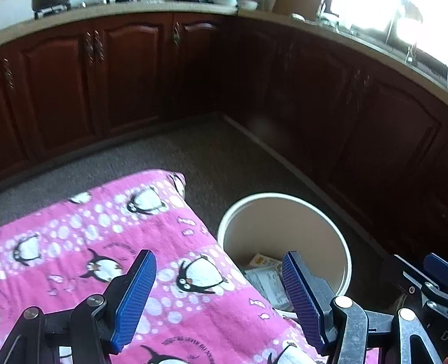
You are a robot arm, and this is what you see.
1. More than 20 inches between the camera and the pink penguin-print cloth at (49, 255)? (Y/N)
N
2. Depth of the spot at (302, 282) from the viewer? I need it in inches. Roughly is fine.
around 3 inches
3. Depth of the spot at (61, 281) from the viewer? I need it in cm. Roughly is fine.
around 22 centimetres
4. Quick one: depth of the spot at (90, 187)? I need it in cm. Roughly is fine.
around 103 centimetres
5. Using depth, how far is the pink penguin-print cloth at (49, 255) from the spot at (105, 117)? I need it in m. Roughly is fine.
around 1.06 metres
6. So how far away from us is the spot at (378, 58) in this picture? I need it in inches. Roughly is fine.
around 26 inches
